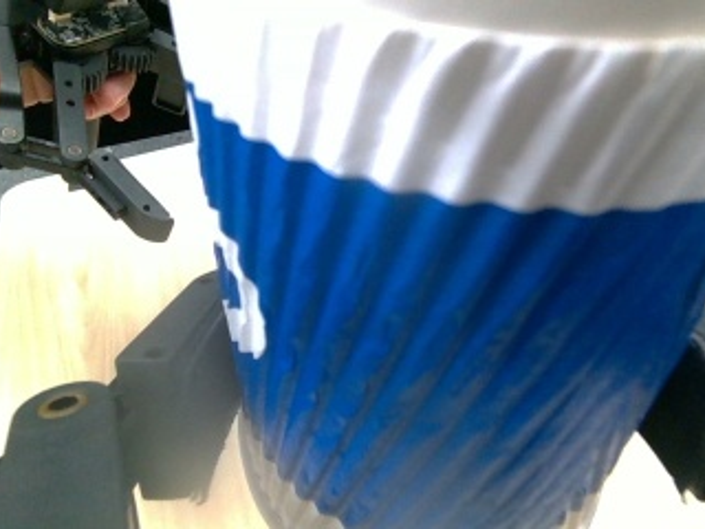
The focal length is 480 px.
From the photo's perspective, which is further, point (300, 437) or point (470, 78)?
point (300, 437)

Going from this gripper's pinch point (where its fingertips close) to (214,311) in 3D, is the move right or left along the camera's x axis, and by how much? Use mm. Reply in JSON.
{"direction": "left", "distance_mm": 37}

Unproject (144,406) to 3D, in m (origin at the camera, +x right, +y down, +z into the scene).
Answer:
(-0.028, 0.019, 0.067)

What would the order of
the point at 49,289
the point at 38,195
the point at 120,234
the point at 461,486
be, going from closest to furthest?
1. the point at 461,486
2. the point at 49,289
3. the point at 120,234
4. the point at 38,195

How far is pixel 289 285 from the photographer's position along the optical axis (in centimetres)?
5.4

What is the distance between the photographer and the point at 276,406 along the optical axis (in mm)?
67

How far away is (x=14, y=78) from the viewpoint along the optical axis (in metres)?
0.20

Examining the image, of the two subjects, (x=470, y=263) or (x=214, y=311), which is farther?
(x=214, y=311)

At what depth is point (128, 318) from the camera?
38.8 centimetres

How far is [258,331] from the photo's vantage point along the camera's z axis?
0.06 metres

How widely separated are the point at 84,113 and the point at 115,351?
209 mm

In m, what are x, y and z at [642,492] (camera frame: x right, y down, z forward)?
(0.180, 0.142, 0.286)

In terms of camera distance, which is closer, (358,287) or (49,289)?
(358,287)

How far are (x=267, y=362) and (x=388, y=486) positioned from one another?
0.077ft

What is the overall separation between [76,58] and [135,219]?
8.0cm

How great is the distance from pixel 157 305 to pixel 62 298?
8.1cm

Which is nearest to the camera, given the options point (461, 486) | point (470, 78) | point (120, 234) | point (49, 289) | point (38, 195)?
point (470, 78)

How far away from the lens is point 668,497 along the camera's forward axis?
28.3cm

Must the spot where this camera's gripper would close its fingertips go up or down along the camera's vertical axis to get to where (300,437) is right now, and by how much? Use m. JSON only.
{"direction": "down", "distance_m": 0.018}

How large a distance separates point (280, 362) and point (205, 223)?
0.41m

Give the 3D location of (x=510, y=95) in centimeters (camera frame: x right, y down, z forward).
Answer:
(1.2, -1.3, 3.7)

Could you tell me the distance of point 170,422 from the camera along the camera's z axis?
67mm

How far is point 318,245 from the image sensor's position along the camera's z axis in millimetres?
50

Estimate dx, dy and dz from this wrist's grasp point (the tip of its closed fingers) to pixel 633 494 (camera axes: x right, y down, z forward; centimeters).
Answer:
(15.9, 13.6, 17.4)

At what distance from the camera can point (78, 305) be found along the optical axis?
398 mm

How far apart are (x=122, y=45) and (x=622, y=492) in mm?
375

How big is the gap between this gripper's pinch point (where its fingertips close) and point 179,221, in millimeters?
392
